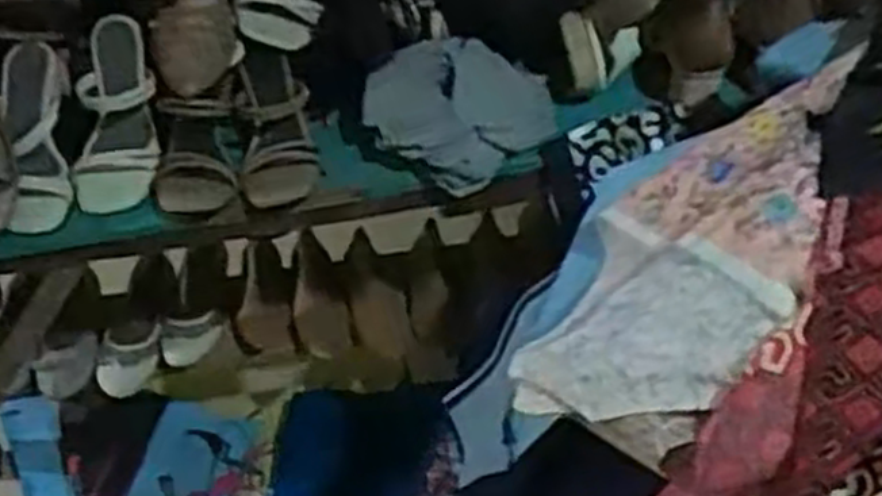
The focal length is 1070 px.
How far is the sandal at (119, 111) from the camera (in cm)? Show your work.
Edge pixels: (118, 13), (112, 214)
Actual size ≈ 22.0 cm
Size in the image = sqrt((118 - 112)^2 + (214 - 13)^2) = 201 px
Distance = focal length * actual size / size in the image = 1070 * 22.0 / 201 = 117.1 cm
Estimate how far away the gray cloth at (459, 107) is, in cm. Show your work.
Edge pixels: (380, 148), (505, 57)
Actual size ≈ 16.7 cm
Size in the image = sqrt((505 - 380)^2 + (148 - 57)^2) = 155 px
Distance = focal length * actual size / size in the image = 1070 * 16.7 / 155 = 115.3 cm
